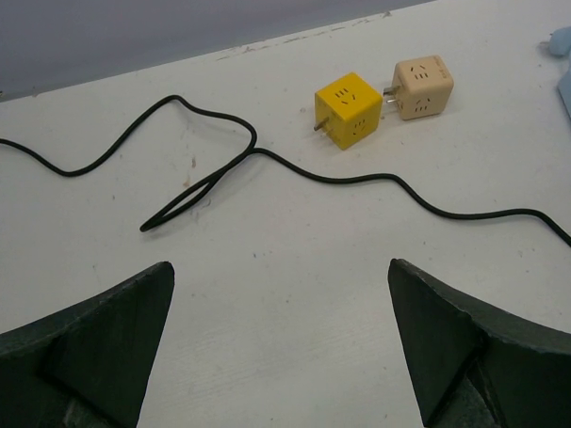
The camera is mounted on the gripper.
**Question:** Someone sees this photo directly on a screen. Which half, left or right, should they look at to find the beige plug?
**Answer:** right

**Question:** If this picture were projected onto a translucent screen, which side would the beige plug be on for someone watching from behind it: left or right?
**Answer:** left

